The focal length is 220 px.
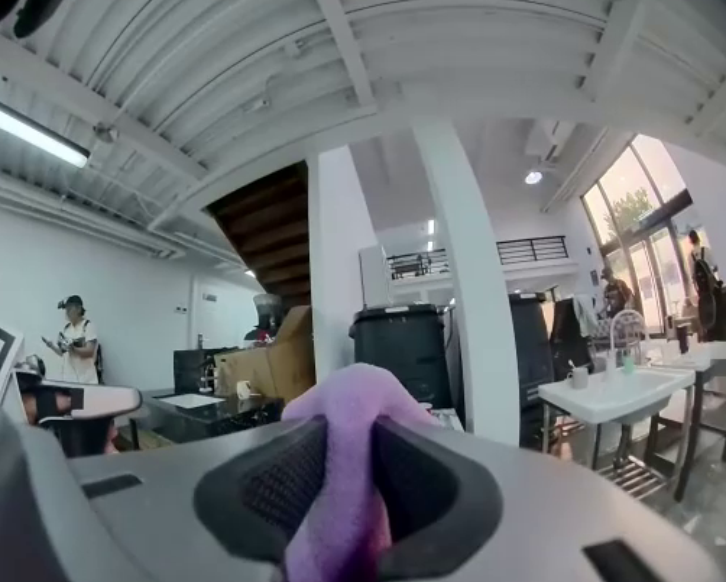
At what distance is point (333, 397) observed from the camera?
0.102 m

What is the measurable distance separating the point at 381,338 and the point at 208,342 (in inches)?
127.93

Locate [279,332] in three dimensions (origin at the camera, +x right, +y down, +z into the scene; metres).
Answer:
(-0.442, 0.217, 1.098)

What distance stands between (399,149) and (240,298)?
4658mm

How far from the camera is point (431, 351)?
1195mm

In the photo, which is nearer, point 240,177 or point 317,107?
point 317,107

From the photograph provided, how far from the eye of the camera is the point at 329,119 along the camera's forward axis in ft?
4.489

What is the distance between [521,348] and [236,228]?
9.559 ft

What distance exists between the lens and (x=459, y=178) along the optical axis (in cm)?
104.4

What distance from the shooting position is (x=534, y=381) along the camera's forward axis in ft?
3.449

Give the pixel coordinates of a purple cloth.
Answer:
(331, 511)

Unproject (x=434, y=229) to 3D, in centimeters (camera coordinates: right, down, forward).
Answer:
(226.3, -195.4, 672.5)

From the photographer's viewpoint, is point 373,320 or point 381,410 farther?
point 373,320

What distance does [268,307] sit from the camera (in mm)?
2532

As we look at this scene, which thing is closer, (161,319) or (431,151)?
(431,151)

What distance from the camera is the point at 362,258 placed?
2.424 m

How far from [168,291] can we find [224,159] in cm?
221.7

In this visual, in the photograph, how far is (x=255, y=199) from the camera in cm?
206.2
